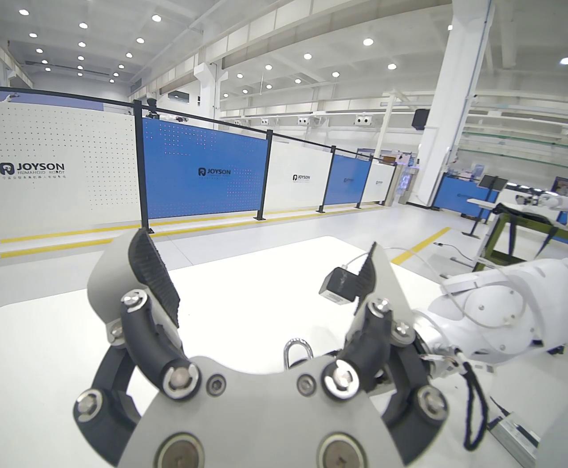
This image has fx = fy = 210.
What's the range from the camera to the spot at pixel x=102, y=347?
[A] 0.07 meters [B] 0.63 meters [C] 0.15 meters [D] 0.31 meters
Answer: D
how much further is the spot at pixel x=192, y=260 than the spot at pixel x=208, y=321 from the cam
[A] 12.99 meters [B] 2.87 meters [C] 1.35 meters [D] 6.10 meters
Answer: C
Does the gap between the lens and the spot at pixel x=189, y=211 exceed 5 meters?
[A] Yes [B] No
Answer: B
Work out whether the spot at pixel x=164, y=171 or the spot at pixel x=310, y=137 is the more distant one.
[A] the spot at pixel x=164, y=171 [B] the spot at pixel x=310, y=137
Answer: B
Please report the distance between the lens and the spot at pixel x=124, y=156.
[A] 3.73 meters [B] 1.76 meters
Answer: B
